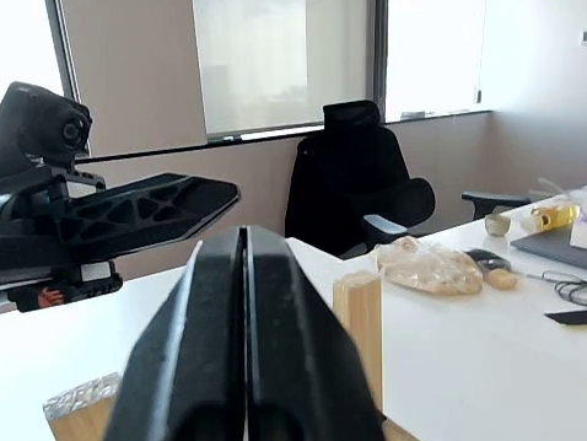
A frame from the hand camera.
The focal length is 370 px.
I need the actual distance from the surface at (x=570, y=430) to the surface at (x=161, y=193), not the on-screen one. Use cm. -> 50.0 centimeters.
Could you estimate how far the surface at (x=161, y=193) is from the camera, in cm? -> 17.2 centimeters.
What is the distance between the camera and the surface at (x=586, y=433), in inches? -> 16.8 inches.
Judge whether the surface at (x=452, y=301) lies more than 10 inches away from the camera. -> Yes.
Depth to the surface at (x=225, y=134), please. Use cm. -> 161.1 centimeters.
